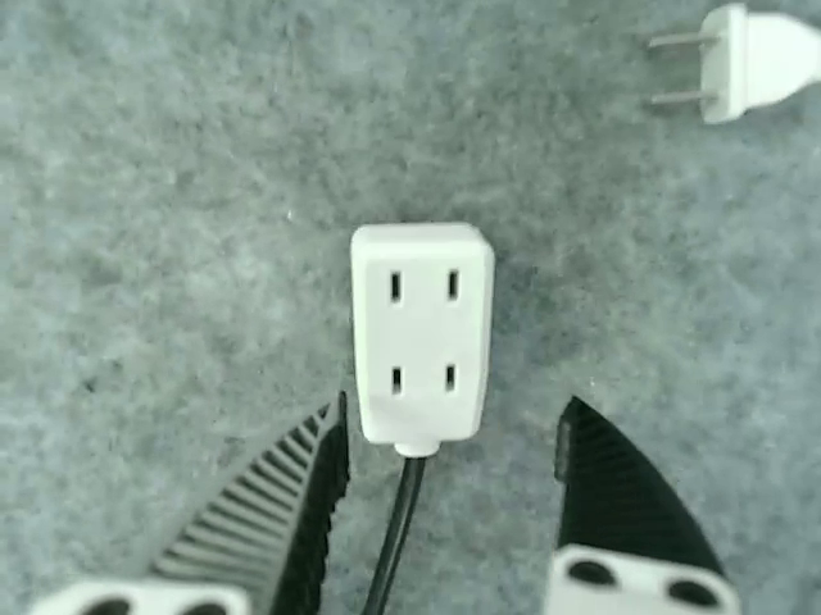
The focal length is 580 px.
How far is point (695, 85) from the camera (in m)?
0.140
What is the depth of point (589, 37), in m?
0.134
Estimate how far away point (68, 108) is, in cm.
12.7
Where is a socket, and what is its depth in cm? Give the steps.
Position in the image: (422, 336)
Edges: (421, 224), (427, 455)
Span in the image = √((427 - 421)² + (455 - 224)²) = 231 px
True span ≈ 5.4 cm
Distance = focal length · true span / span in the image = 580 · 5.4 / 231 = 13.6 cm
